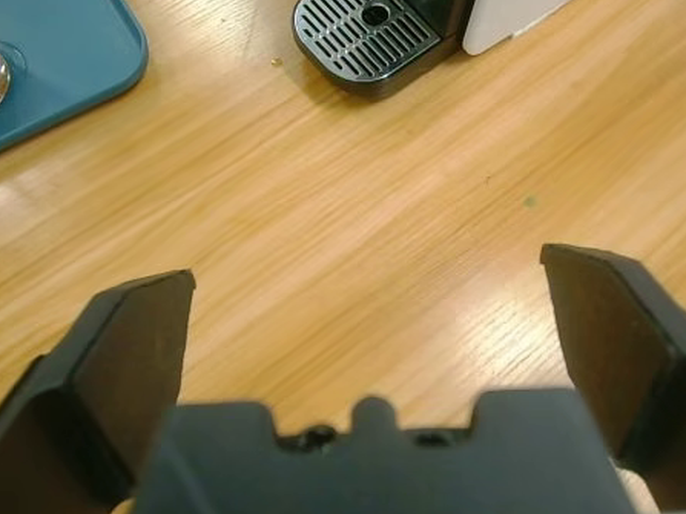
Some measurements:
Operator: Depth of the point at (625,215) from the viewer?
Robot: about 295 mm
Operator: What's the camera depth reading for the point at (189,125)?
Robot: about 315 mm
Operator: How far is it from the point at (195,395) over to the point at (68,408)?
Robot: about 194 mm
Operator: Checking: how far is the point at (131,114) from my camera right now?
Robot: about 317 mm
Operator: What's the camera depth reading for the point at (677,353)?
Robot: about 68 mm
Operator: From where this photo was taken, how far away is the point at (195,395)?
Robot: about 256 mm
